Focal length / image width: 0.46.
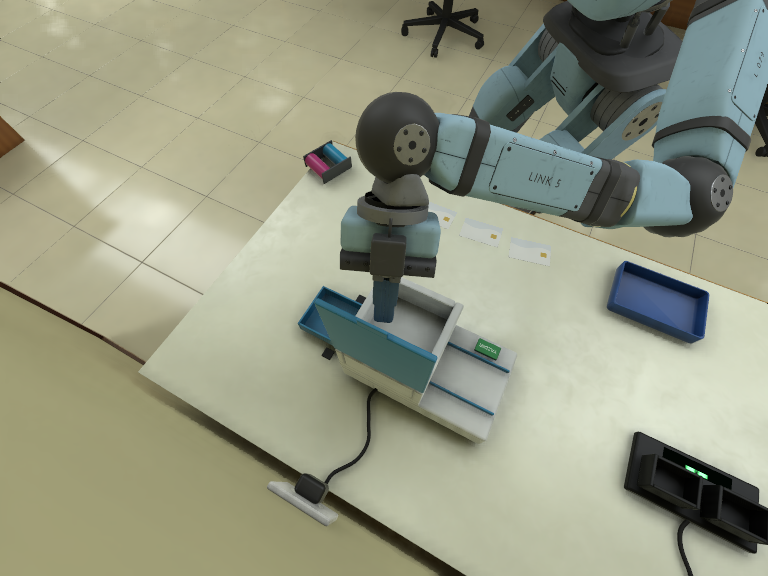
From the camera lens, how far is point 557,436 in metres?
0.615

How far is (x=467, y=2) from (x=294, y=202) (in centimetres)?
291.5

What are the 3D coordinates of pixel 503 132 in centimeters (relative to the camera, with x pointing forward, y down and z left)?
(33.1, -13.9, -10.7)

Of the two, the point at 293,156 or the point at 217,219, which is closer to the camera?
the point at 217,219

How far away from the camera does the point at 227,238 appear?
5.864 feet

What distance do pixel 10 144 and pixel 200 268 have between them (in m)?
1.472

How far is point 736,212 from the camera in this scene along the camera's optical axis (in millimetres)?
1852

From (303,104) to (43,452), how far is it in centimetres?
241.9

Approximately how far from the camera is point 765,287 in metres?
1.651

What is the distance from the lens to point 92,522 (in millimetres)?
149

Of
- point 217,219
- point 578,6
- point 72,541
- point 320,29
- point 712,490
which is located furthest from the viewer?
point 320,29

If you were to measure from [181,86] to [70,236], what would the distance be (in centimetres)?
119.0

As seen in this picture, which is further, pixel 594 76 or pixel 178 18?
pixel 178 18

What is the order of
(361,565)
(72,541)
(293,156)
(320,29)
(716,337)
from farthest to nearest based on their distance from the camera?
(320,29) → (293,156) → (716,337) → (361,565) → (72,541)

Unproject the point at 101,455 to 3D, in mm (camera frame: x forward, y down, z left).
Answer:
(228, 103, 174)

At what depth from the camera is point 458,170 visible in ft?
1.087

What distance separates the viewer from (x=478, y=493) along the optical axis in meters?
0.576

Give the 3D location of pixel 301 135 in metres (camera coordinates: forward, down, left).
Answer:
(2.129, -0.877, 0.475)

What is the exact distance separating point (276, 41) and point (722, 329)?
295.3cm

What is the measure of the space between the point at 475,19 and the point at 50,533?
130.54 inches

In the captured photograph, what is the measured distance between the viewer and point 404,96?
307 millimetres

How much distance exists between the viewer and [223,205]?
1.885 metres

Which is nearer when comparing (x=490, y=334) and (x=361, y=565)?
(x=361, y=565)
